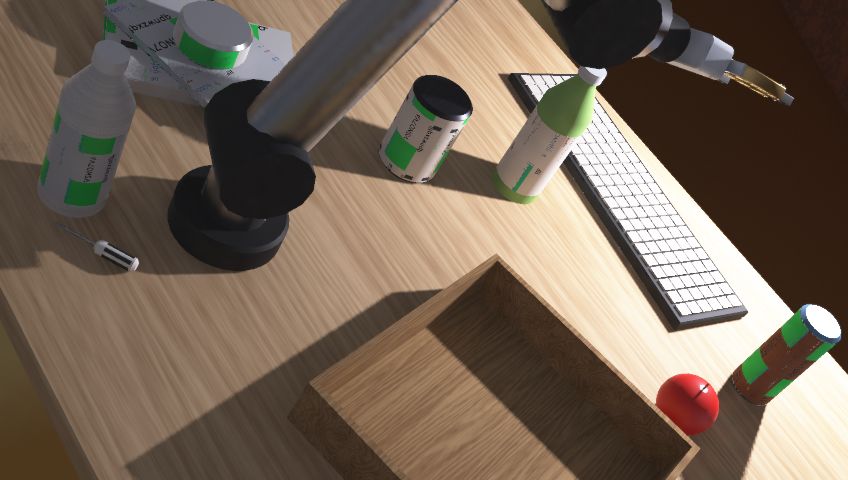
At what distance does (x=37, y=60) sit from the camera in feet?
3.666

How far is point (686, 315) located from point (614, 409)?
22.2cm

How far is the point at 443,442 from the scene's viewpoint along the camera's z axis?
1005mm

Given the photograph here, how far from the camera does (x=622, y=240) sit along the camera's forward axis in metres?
1.322

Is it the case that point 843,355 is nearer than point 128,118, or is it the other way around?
point 128,118

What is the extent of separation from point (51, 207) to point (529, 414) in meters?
0.507

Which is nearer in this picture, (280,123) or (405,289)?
(280,123)

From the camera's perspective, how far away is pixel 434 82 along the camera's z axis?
1.199 metres

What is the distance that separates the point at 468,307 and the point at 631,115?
7.974 ft

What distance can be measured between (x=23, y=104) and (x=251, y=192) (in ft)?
0.922

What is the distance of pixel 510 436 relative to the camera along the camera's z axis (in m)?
1.045

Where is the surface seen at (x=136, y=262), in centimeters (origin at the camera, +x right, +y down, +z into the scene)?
(-26.6, 2.1, 98.0)

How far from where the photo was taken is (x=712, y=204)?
329.1 centimetres

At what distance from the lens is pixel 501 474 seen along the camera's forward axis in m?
1.009

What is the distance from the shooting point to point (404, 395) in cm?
102.3

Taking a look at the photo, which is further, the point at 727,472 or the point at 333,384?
the point at 727,472

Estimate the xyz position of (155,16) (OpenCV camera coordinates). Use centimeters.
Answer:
(-30.4, -25.3, 120.2)
